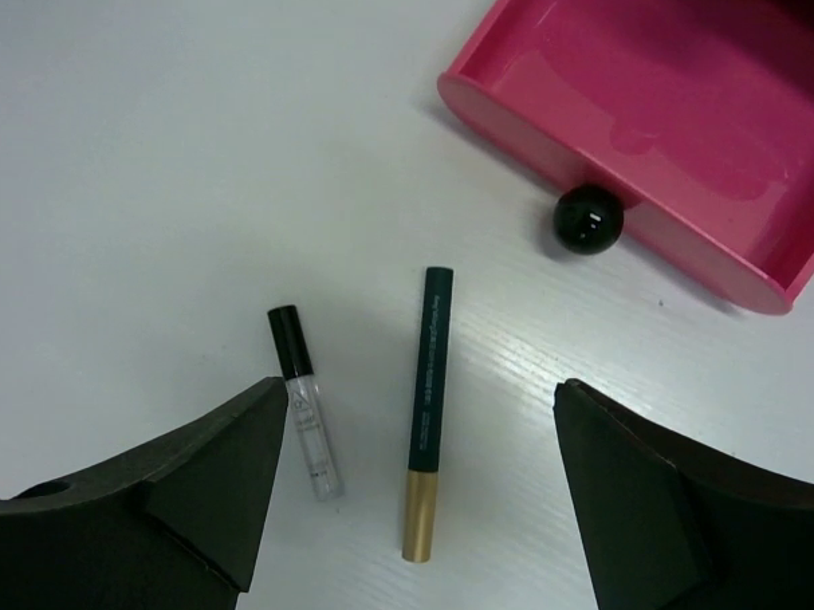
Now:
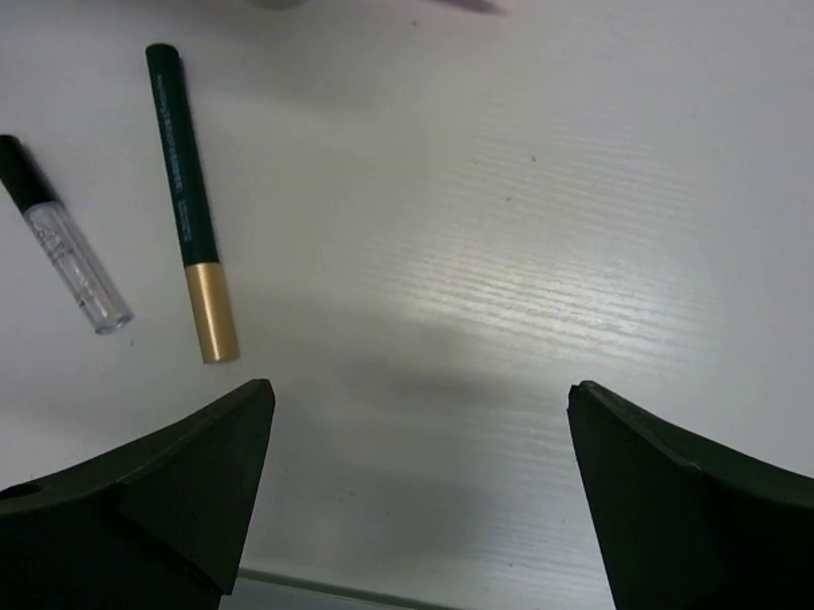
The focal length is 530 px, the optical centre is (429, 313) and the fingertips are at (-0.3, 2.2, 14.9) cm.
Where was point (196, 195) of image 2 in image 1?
[437, 411]
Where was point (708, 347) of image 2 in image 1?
out of view
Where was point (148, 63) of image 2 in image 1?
[425, 283]
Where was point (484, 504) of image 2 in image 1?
out of view
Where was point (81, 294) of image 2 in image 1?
[315, 466]
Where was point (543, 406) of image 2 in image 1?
out of view
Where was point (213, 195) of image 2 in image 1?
[445, 416]
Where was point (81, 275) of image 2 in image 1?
[321, 451]
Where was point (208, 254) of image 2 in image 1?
[432, 465]
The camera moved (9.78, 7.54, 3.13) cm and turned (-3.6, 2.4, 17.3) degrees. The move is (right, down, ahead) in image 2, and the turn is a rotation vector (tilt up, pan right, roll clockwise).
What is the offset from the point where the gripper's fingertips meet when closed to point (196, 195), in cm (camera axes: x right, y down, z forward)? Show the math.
In image 1: (437, 411)
Lens distortion: small
With the camera's turn undone = (437, 411) rotated by (3.6, -2.4, -17.3) degrees = (439, 374)
Disparity in x = 439 - 196 = 243 px
Pixels from centre = 439 - 429 = 10 px
Depth = (focal length * move right - pixels from centre * move ahead) / disparity = (530 * 9.78 - 10 * 3.13) / 243 = (5183.4 - 31.3) / 243 = 5152.1 / 243 = 21.2 cm
Right of the camera = (x - centre x) * depth / focal length = (196 - 429) * 21.2 / 530 = -9.3 cm
Down from the camera = (y - centre y) * depth / focal length = (195 - 313) * 21.2 / 530 = -4.7 cm
Offset = (right, down, depth) - fingertips = (-9.3, -4.7, 21.2) - (-0.3, 2.2, 14.9) = (-9.0, -6.9, 6.3) cm
If I closed now, would that point be between the fingertips? no
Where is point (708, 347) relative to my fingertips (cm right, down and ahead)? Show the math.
In image 1: out of view, so can't triangulate
Depth ~ 21.5 cm
Right of the camera ~ 11.5 cm
Down from the camera ~ 1.4 cm
Offset = (right, down, depth) - fingertips = (11.5, 1.4, 21.5) - (-0.3, 2.2, 14.9) = (11.8, -0.8, 6.6) cm
If I closed now, would that point be between the fingertips? no
